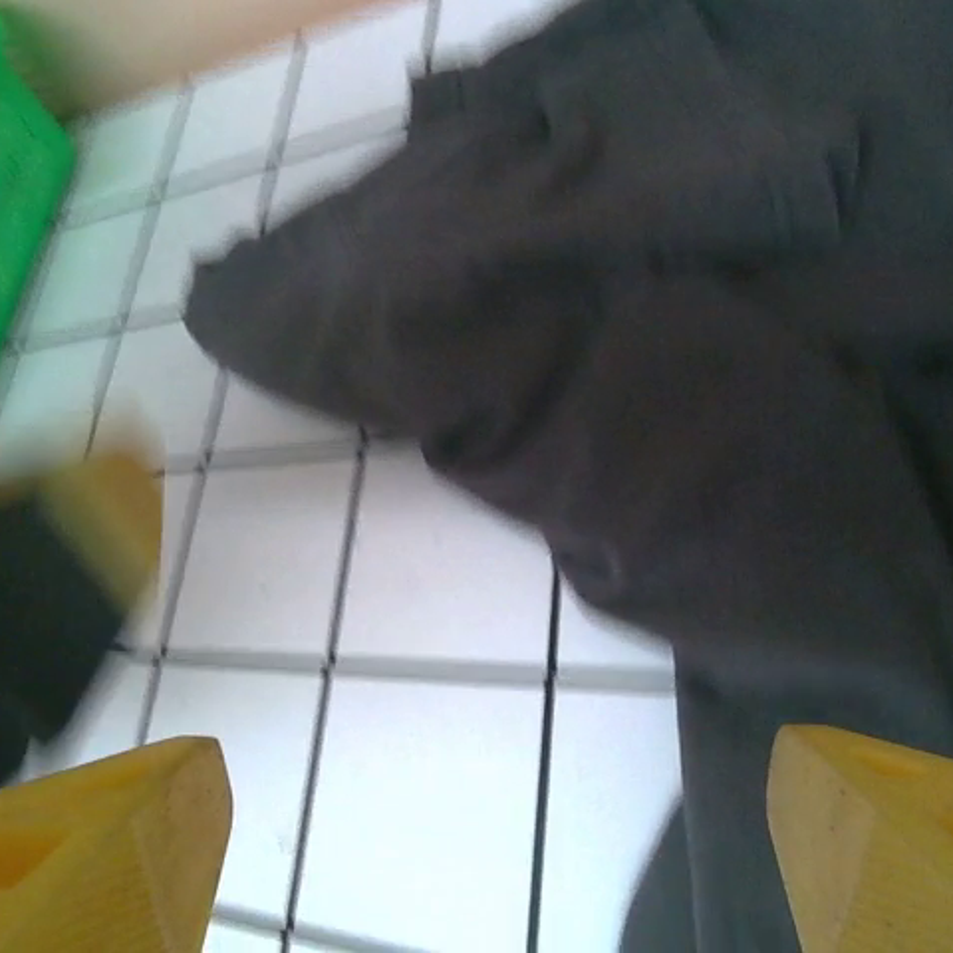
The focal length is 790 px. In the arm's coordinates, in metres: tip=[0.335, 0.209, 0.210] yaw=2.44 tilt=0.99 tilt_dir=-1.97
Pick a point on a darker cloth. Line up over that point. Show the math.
Darker cloth: pixel (727, 286)
Spot straight below the gripper: (736, 831)
Gap right in the image: about 0.028 m
Gap up in the image: about 0.184 m
Image right, in the arm's axes = (cos(yaw), sin(yaw)) = (cos(2.44), sin(2.44)) = (-0.764, 0.645)
Image up, in the arm's axes = (-sin(yaw), cos(yaw)) = (-0.645, -0.764)
Move = gap right * image right + gap up * image up = 0.028 * (-0.764, 0.645) + 0.184 * (-0.645, -0.764) = (-0.140, -0.123) m
Target = tip + move = (0.335, 0.209) + (-0.140, -0.123) = (0.195, 0.086) m
Length of the move = sqrt((-0.140)^2 + (-0.123)^2) = 0.186 m
Lined up to begin with (within 0.02 m)? 0.186 >= 0.02, so no
